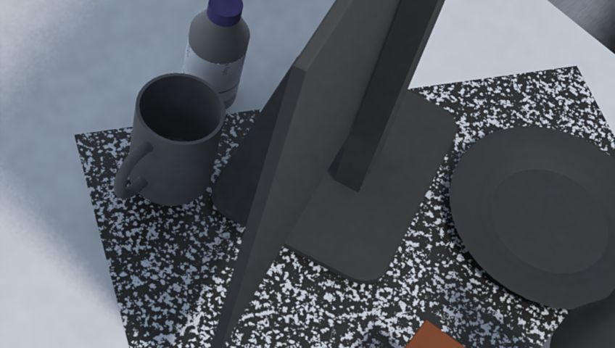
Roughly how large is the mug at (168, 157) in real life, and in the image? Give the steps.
Actual size ≈ 11.5 cm
Opposite edges: (156, 202), (191, 74)
Size in pixels = √((191 - 156)² + (202 - 74)²) = 133 px
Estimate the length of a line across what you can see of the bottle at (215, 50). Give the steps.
Actual size ≈ 5.1 cm
Opposite edges: (187, 44), (244, 57)
Size in pixels = √((244 - 187)² + (57 - 44)²) = 58 px
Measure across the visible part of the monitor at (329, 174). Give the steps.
Actual size ≈ 16.9 cm
Opposite edges: (247, 132), (413, 218)
Size in pixels = √((413 - 247)² + (218 - 132)²) = 187 px
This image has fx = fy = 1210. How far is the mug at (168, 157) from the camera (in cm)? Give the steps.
Distance from the camera = focal length · actual size / size in pixels = 1210 · 11.5 / 133 = 104.6 cm
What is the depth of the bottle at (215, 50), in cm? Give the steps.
Distance from the camera = focal length · actual size / size in pixels = 1210 · 5.1 / 58 = 106.4 cm
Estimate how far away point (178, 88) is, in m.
1.03
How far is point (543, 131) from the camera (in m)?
1.17
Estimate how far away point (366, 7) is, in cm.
73.5
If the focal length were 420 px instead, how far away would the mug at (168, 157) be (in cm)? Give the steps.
Distance from the camera = focal length · actual size / size in pixels = 420 · 11.5 / 133 = 36.3 cm
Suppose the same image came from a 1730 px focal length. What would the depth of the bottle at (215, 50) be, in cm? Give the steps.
Distance from the camera = focal length · actual size / size in pixels = 1730 · 5.1 / 58 = 152.1 cm
